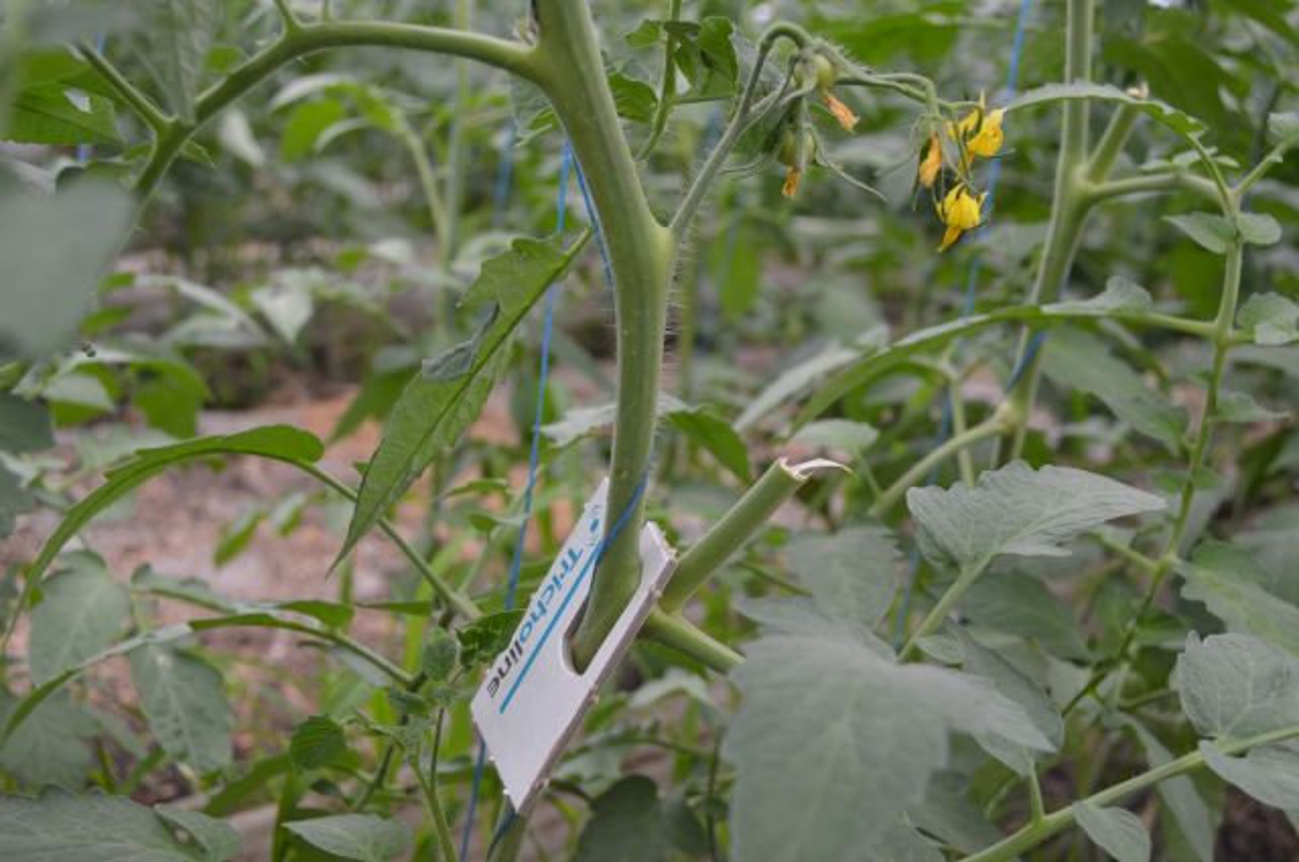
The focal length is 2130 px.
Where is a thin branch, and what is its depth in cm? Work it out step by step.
Location: (327, 41)
Edges: (161, 130), (526, 45)
Size in the image = sqrt((526 - 161)^2 + (130 - 45)^2) = 375 px
True size ≈ 9.6 cm
Depth = focal length * true size / size in the image = 2130 * 9.6 / 375 = 54.5 cm
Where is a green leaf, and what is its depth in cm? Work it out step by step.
Location: (912, 345)
Edges: (741, 414), (1127, 293)
Size in the image = sqrt((1127 - 741)^2 + (414 - 293)^2) = 405 px
True size ≈ 15.0 cm
Depth = focal length * true size / size in the image = 2130 * 15.0 / 405 = 78.9 cm
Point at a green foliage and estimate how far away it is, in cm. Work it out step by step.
Location: (457, 378)
Edges: (339, 556), (555, 240)
Size in the image = sqrt((555 - 339)^2 + (556 - 240)^2) = 383 px
True size ≈ 10.9 cm
Depth = focal length * true size / size in the image = 2130 * 10.9 / 383 = 60.6 cm
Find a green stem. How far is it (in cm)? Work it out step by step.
Location: (729, 132)
Edges: (674, 242), (788, 25)
Size in the image = sqrt((788 - 674)^2 + (242 - 25)^2) = 245 px
True size ≈ 6.6 cm
Depth = focal length * true size / size in the image = 2130 * 6.6 / 245 = 57.4 cm
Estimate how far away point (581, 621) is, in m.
0.628
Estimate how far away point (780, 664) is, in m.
0.514
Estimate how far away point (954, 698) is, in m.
0.503
